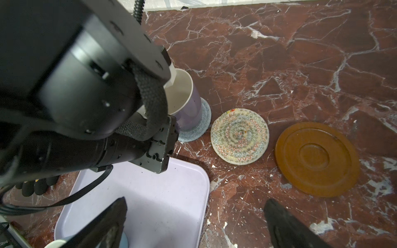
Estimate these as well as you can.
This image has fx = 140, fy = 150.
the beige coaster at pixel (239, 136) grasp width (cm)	10.7
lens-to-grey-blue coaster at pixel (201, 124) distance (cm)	29.7
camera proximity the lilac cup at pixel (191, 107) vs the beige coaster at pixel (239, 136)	lilac cup
